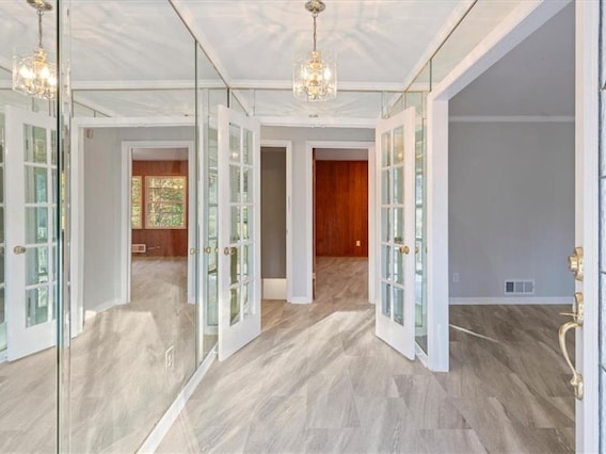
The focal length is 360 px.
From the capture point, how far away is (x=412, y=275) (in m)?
2.93

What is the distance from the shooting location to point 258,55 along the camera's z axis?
9.77 feet

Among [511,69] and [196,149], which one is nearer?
[196,149]

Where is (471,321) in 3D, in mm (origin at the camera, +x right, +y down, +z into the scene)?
(1915, 1075, 3989)

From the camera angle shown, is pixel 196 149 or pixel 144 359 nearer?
pixel 144 359

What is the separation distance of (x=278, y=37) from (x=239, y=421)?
8.65 feet

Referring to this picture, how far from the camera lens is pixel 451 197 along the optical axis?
15.6ft

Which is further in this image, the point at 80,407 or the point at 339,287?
the point at 339,287

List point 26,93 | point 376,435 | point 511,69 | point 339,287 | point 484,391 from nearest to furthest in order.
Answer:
point 26,93, point 376,435, point 484,391, point 511,69, point 339,287

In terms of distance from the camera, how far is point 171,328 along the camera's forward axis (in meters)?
2.32

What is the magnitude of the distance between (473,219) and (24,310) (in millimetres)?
4785

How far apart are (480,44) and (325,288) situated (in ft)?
14.4

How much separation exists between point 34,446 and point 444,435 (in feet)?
6.24

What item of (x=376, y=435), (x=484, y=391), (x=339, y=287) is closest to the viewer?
(x=376, y=435)

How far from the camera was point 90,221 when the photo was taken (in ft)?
5.09

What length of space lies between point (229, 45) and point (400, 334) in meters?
2.77

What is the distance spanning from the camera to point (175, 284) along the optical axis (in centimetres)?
240

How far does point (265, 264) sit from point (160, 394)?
3.34 metres

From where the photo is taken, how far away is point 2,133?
1079 millimetres

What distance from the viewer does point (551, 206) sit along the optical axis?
15.3 ft

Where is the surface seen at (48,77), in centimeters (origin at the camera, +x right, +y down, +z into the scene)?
(-85, -50, 123)

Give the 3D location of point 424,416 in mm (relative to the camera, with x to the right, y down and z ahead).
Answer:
(744, 1162, 2161)

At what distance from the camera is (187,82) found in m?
2.51
